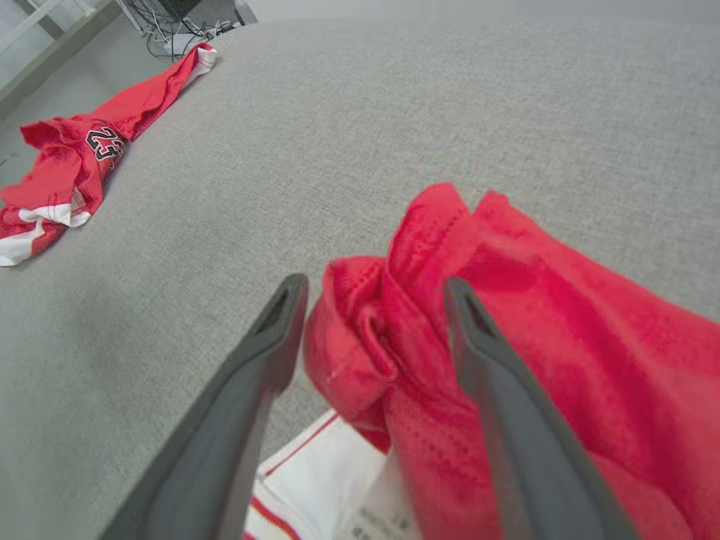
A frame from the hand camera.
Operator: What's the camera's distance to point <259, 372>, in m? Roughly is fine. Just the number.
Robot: 0.08
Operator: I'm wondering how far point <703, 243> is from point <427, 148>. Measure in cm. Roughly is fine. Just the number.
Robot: 14
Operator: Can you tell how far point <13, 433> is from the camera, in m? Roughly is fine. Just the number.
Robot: 0.25
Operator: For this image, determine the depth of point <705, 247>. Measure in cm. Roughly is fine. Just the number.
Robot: 13
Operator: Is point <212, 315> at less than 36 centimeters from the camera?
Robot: yes
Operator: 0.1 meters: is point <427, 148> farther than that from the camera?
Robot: yes
